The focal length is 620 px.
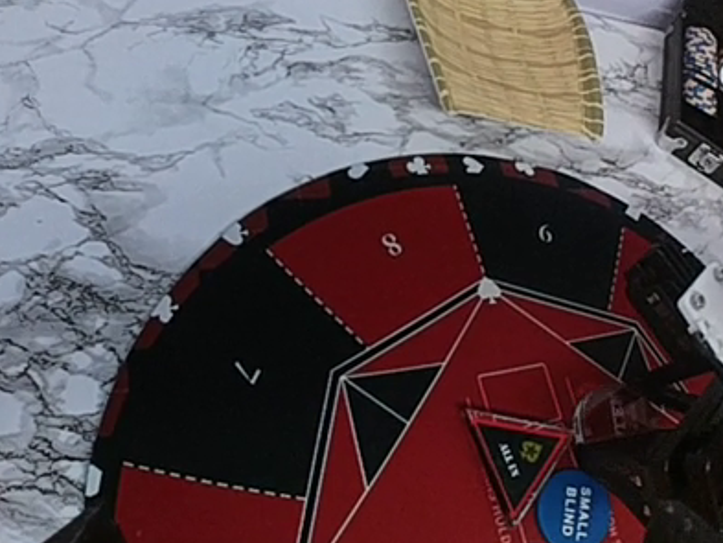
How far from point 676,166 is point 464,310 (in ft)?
0.89

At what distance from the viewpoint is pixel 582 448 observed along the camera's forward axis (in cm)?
32.5

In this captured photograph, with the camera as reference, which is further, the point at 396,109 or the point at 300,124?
the point at 396,109

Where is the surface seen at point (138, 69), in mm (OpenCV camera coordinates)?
(-149, -133, 381)

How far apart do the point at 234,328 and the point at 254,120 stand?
0.14 m

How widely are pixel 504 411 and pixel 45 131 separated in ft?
1.04

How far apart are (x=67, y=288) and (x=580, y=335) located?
0.30 m

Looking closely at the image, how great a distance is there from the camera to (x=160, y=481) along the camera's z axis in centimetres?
27.3

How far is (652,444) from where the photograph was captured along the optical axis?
10.47 inches

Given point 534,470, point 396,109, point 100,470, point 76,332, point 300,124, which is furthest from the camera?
point 396,109

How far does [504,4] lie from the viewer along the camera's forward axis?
50.7 cm

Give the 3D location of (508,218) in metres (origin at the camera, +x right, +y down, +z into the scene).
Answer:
(0.097, -0.035, 0.400)

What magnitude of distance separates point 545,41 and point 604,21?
0.438 ft

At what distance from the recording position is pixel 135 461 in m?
0.27

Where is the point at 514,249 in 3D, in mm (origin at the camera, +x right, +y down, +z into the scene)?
(98, -14, 390)

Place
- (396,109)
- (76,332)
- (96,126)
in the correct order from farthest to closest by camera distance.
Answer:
1. (396,109)
2. (96,126)
3. (76,332)

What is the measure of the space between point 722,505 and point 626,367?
5.44 inches

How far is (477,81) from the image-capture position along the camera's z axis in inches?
16.79

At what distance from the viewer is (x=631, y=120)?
0.50m

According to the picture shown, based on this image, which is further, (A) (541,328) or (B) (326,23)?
(B) (326,23)

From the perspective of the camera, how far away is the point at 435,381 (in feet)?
1.09

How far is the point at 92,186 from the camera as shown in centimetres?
33.4

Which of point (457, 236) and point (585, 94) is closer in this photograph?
point (457, 236)
